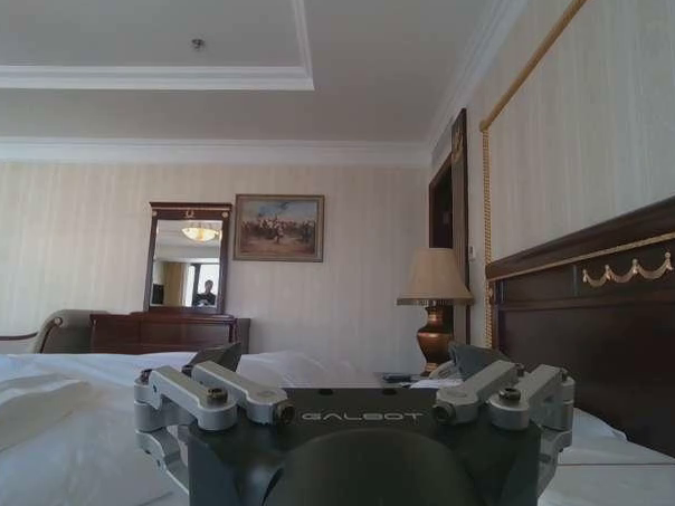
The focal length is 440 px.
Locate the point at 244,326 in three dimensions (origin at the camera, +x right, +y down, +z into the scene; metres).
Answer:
(-0.762, 0.602, 3.575)

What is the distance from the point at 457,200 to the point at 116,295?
119.01 inches

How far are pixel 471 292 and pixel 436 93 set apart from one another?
1.472m

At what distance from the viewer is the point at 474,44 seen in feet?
8.183

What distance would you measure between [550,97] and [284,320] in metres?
2.774

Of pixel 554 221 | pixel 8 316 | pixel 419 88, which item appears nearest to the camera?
pixel 554 221

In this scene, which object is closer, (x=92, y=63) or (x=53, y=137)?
(x=92, y=63)

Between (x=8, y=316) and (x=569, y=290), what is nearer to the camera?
(x=569, y=290)

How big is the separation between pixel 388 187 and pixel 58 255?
3.078 metres

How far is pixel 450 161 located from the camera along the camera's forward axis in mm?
3193

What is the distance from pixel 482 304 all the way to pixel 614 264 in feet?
4.139

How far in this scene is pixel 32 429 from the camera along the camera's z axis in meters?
0.680

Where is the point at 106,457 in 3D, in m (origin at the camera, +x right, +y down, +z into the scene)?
(-0.392, 0.348, 0.730)

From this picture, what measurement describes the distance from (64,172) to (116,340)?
71.55 inches

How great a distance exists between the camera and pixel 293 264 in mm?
3890

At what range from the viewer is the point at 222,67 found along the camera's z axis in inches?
119.52

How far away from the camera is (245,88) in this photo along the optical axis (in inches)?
121.53

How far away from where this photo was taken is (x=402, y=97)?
320.0 centimetres

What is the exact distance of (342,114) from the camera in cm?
347.7

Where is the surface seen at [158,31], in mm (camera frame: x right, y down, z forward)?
(-1103, -1365, 2637)

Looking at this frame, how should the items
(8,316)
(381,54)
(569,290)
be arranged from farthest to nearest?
1. (8,316)
2. (381,54)
3. (569,290)

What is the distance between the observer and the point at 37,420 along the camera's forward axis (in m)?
0.687
